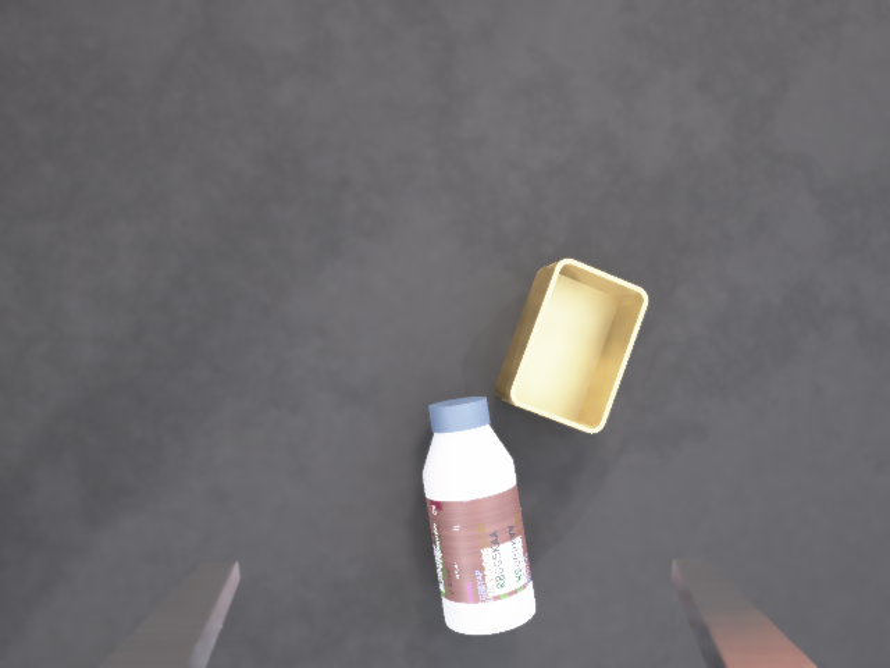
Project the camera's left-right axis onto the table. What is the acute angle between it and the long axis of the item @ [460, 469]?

approximately 81°

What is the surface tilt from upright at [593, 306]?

approximately 90°

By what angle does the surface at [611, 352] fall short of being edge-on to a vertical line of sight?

approximately 0°

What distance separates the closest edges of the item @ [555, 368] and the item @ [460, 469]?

approximately 1.0cm

